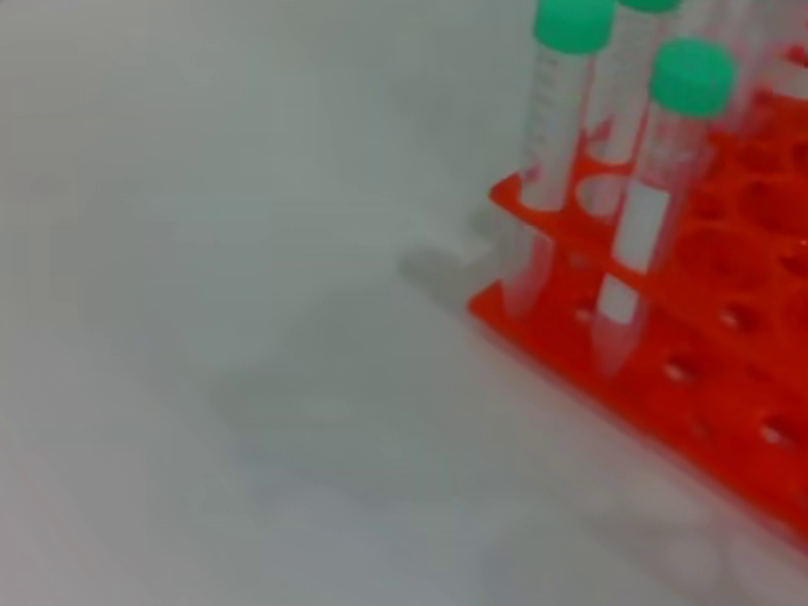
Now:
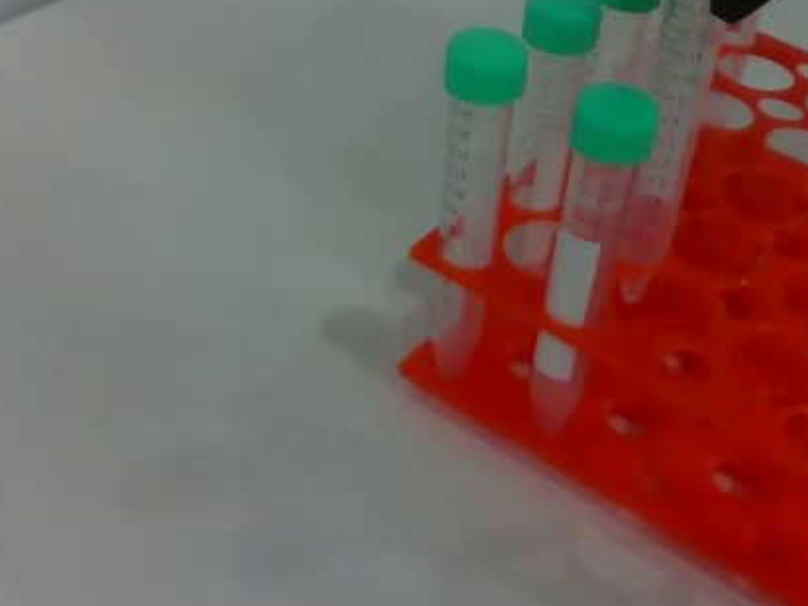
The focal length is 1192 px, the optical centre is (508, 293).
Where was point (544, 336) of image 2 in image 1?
[609, 279]
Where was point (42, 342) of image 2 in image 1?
[139, 257]
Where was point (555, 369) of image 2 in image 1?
[617, 313]
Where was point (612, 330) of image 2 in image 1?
[675, 278]
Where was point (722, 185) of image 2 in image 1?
[791, 151]
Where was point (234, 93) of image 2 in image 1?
[326, 39]
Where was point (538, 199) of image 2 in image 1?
[612, 152]
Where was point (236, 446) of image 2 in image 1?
[313, 364]
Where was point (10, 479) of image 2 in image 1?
[106, 378]
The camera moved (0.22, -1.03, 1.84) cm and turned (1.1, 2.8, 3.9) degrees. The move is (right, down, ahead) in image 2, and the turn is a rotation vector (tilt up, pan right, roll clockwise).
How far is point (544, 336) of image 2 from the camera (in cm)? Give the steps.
In image 1: (609, 279)
Lens distortion: small
With the camera's turn undone = (609, 279) rotated by (-1.1, -2.8, -3.9) degrees = (550, 297)
Parallax in y = 297 − 336 = -39 px
Pixels from centre = 297 − 293 = 4 px
Depth = (focal length × move down − pixels from centre × move ahead) ÷ parallax = (1192 × (-1.03) − 4 × 1.84) ÷ (-39) = (-1227.76 − 7.36) ÷ (-39) = -1235.12 ÷ (-39) = 31.7 cm
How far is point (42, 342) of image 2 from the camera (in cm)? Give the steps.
In image 1: (139, 257)
Lens distortion: small
With the camera's turn undone = (139, 257) rotated by (-1.1, -2.8, -3.9) degrees = (73, 307)
Parallax in y = 307 − 342 = -35 px
Pixels from centre = 307 − 293 = 14 px
Depth = (focal length × move down − pixels from centre × move ahead) ÷ parallax = (1192 × (-1.03) − 14 × 1.84) ÷ (-35) = (-1227.76 − 25.76) ÷ (-35) = -1253.52 ÷ (-35) = 35.8 cm
